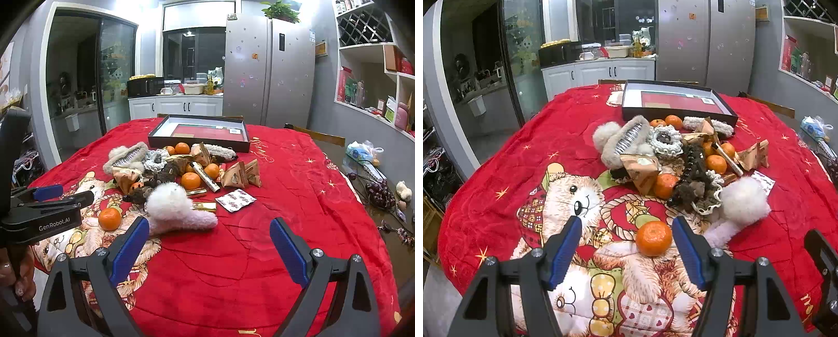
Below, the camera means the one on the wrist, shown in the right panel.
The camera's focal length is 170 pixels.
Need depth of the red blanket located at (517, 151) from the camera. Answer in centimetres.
Its depth is about 31 centimetres.
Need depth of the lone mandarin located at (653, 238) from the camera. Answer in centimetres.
Its depth is about 16 centimetres.
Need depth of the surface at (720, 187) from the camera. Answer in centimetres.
Its depth is about 19 centimetres.
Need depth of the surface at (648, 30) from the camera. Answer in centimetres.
Its depth is about 144 centimetres.
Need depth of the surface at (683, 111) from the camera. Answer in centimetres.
Its depth is about 38 centimetres.
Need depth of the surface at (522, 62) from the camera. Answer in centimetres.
Its depth is about 143 centimetres.
